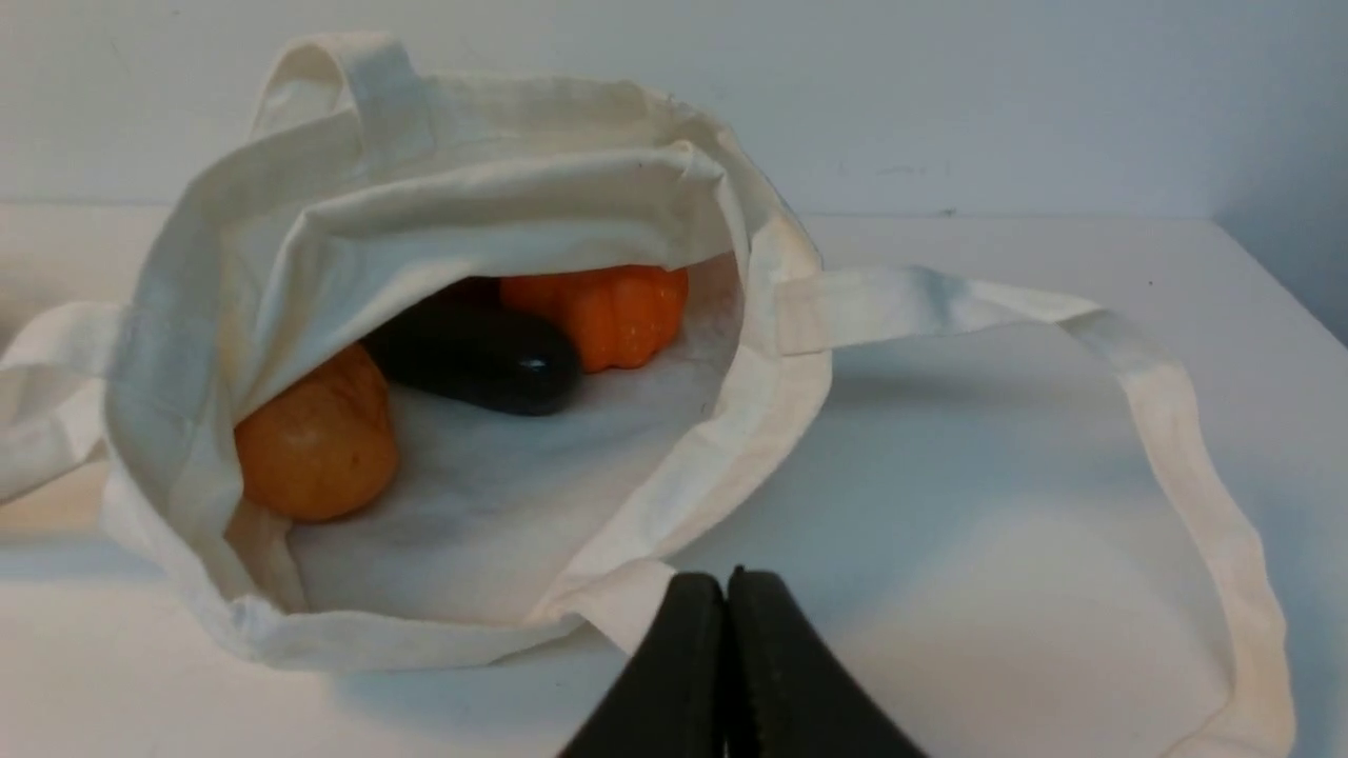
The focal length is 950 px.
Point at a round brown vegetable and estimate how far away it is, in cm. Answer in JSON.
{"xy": [315, 441], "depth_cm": 31.9}
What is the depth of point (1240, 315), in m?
0.50
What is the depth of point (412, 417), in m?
0.39
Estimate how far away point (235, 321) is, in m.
0.30
